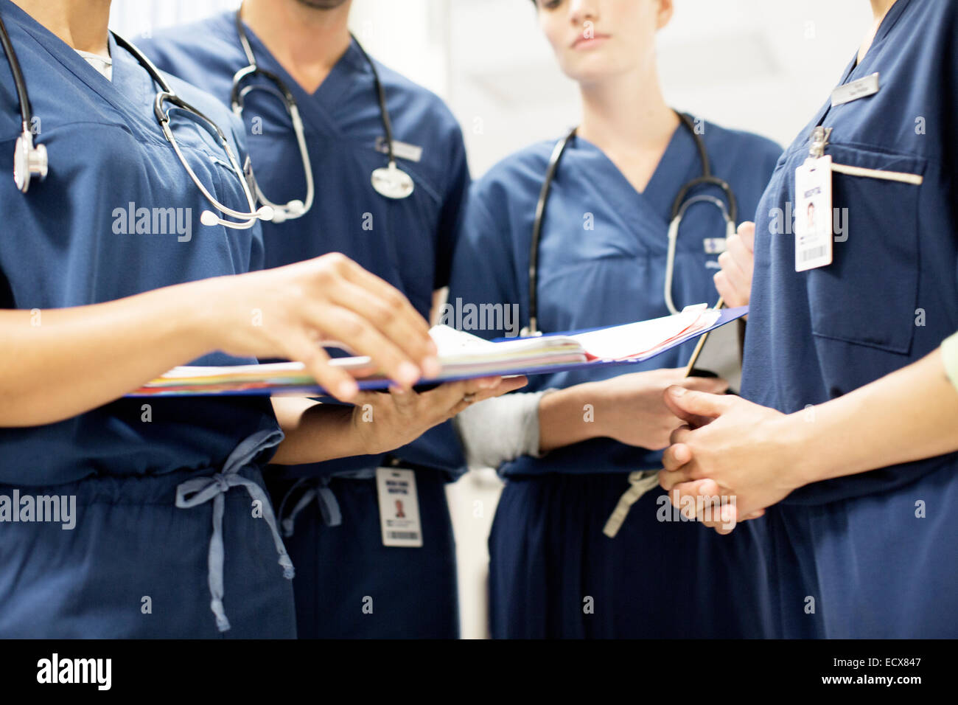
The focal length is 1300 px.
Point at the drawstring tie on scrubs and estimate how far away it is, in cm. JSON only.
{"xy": [217, 493], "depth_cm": 104.7}
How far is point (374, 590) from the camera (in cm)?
140.8
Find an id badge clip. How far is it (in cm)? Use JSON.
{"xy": [814, 206], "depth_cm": 102.8}
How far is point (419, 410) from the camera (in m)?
1.04
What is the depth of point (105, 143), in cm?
100.3
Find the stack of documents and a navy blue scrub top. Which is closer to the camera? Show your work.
Stack of documents: at (463, 357), depth ≈ 88.7 cm
Navy blue scrub top: at (343, 176), depth ≈ 147.5 cm
Depths: 88.7 < 147.5
Closer to the camera: stack of documents
